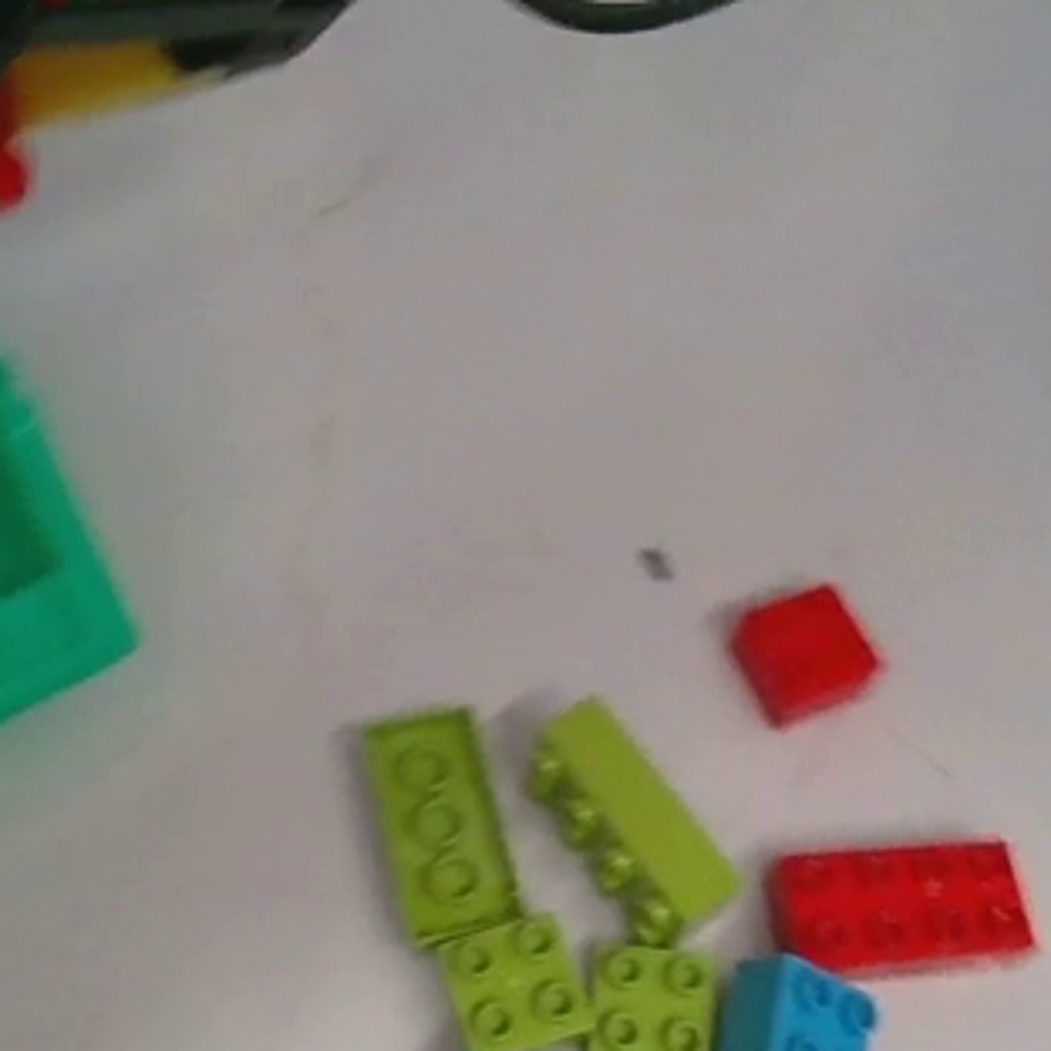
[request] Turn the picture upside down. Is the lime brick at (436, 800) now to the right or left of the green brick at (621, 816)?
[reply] right
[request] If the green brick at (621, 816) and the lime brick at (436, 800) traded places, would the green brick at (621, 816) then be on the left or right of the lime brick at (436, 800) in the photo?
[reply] left
